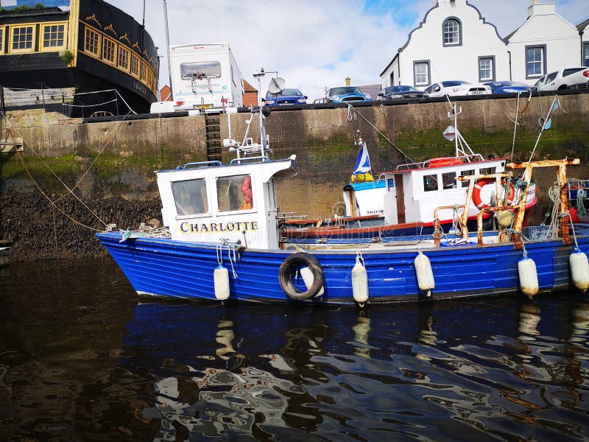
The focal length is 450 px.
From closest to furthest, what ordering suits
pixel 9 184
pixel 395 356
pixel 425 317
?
pixel 395 356 → pixel 425 317 → pixel 9 184

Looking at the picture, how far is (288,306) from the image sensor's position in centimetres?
738

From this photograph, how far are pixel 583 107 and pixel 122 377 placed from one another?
57.8 feet

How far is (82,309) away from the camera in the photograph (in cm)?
791

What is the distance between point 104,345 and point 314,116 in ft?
38.2

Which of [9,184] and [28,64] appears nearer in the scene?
[9,184]

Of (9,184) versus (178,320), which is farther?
(9,184)

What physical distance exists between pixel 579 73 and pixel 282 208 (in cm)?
1372

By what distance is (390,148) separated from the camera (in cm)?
1579

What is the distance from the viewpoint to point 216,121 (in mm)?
15453

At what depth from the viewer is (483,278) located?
722 cm

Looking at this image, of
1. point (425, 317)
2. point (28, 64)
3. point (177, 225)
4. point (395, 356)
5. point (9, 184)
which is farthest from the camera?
point (28, 64)

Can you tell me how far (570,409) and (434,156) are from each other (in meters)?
12.8

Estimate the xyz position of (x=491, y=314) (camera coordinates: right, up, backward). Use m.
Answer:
(2.92, -1.38, -6.61)

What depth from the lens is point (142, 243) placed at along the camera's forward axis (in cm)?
755

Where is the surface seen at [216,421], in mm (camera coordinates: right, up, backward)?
(-680, -1733, -3865)

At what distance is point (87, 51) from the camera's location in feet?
61.6

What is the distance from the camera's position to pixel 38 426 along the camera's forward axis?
12.7 ft

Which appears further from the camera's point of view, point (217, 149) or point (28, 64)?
point (28, 64)

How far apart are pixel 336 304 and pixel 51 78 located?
17.2 m

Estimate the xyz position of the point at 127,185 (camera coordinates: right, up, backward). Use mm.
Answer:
(-5591, 1197, -14945)

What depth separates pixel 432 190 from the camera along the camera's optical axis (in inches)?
456

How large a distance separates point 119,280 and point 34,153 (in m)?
7.62
